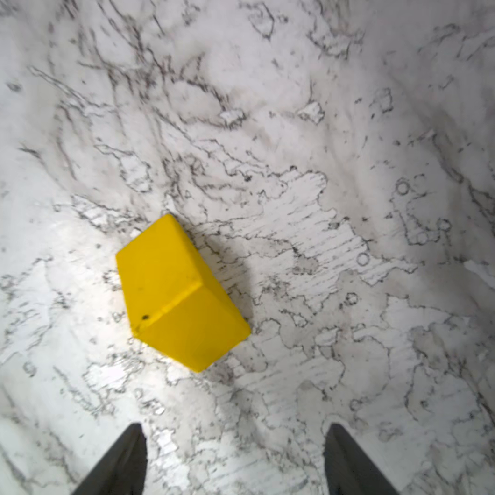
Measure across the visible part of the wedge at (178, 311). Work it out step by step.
True size ≈ 5.7 cm
Edges: (130, 241), (214, 363)
Apparent size = √((214 - 130)² + (363 - 241)²) = 148 px
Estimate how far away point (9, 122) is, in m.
0.127
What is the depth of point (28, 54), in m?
0.125
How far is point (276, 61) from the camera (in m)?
0.124
